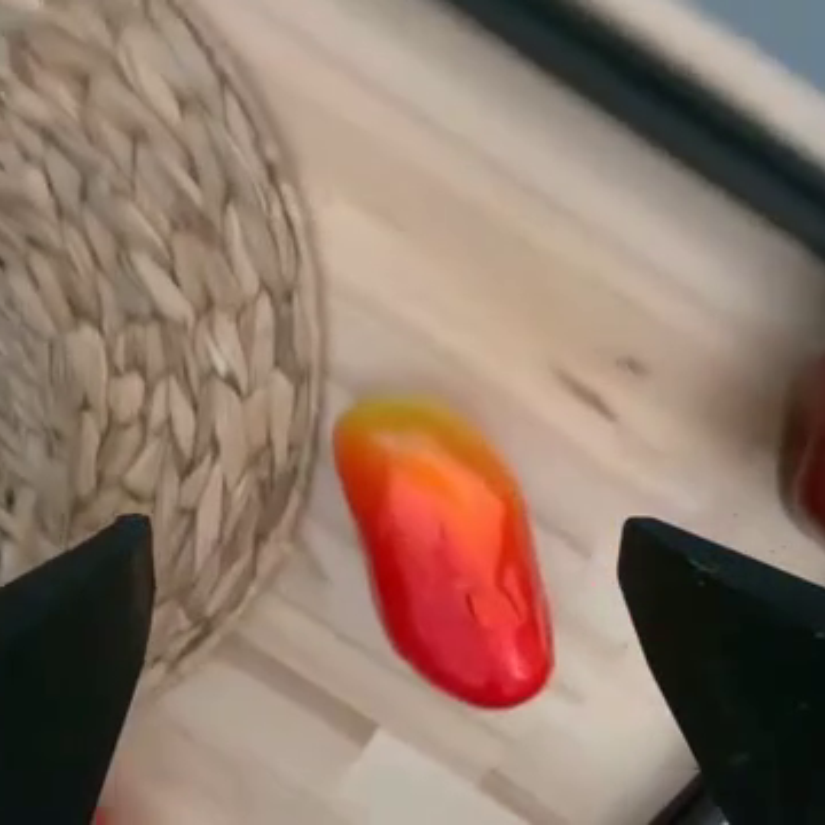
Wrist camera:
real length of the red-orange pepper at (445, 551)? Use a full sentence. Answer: End to end, the red-orange pepper at (445, 551) spans about 10.9 centimetres.
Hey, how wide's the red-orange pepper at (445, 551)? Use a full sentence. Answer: The width across the red-orange pepper at (445, 551) works out to 5.6 centimetres.
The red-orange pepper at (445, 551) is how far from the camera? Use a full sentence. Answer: The distance from the camera to the red-orange pepper at (445, 551) is 24.5 centimetres.
